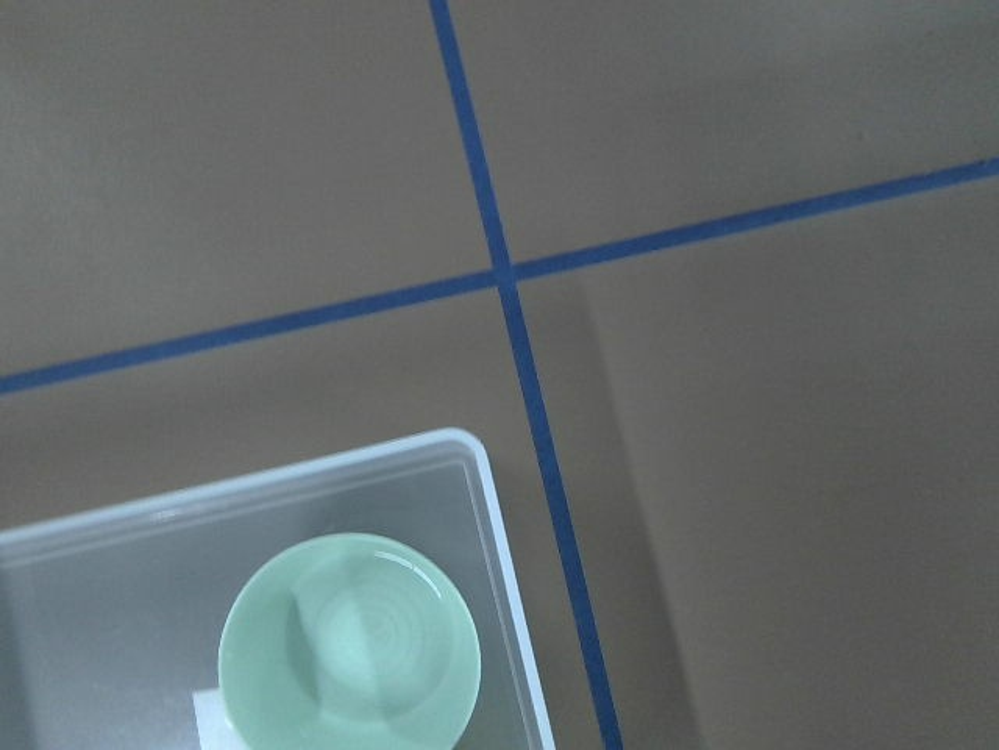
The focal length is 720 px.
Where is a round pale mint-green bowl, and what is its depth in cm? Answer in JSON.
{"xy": [348, 649], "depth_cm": 36.5}
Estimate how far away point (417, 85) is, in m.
0.410
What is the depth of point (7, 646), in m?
0.378
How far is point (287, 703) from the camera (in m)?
0.358
